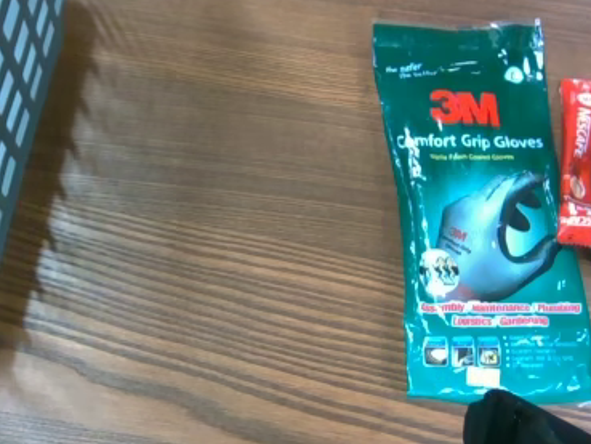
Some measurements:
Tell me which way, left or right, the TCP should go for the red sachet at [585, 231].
right

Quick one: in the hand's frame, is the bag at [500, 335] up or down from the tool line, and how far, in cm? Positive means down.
14.3

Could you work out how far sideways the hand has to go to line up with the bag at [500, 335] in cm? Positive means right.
18.2

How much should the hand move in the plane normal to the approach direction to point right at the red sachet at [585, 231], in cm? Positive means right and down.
(24.9, 8.6)

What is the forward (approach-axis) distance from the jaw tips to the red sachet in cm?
25.5

